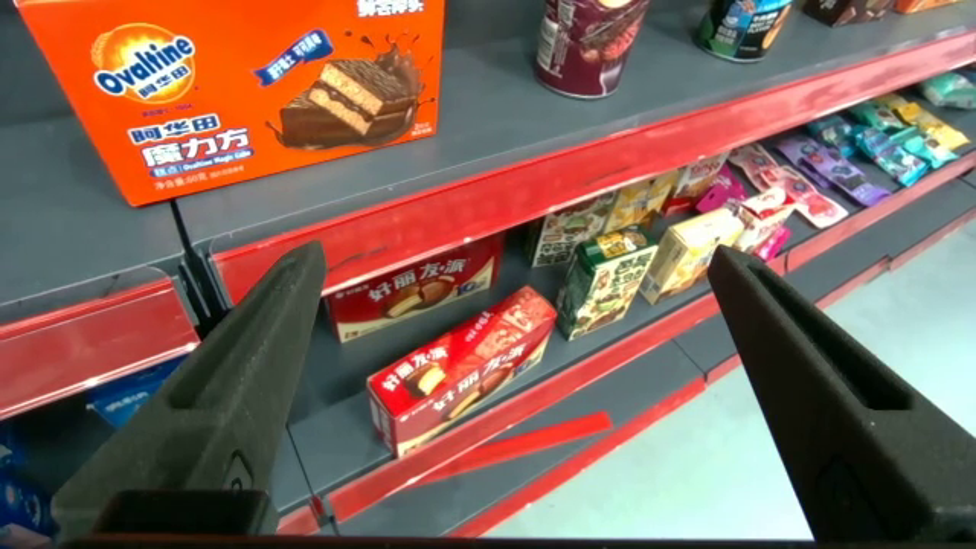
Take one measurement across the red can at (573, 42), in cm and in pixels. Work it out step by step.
True span ≈ 6.1 cm
Edge pixels: (541, 38), (628, 51)
Span in pixels = √((628 − 541)² + (51 − 38)²) = 88 px
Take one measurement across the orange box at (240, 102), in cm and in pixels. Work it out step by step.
True span ≈ 17.1 cm
Edge pixels: (72, 102), (436, 102)
Span in pixels = 436 − 72 = 364 px
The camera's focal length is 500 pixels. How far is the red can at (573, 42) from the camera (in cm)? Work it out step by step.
Distance = focal length × true span / span in pixels = 500 × 6.1 / 88 = 34.7 cm
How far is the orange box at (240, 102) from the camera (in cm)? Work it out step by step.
Distance = focal length × true span / span in pixels = 500 × 17.1 / 364 = 23.5 cm
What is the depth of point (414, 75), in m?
0.28
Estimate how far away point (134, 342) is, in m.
0.23
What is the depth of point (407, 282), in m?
0.66
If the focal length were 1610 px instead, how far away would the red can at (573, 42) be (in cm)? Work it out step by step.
Distance = focal length × true span / span in pixels = 1610 × 6.1 / 88 = 111.6 cm
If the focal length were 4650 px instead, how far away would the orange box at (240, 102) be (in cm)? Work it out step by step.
Distance = focal length × true span / span in pixels = 4650 × 17.1 / 364 = 218.4 cm
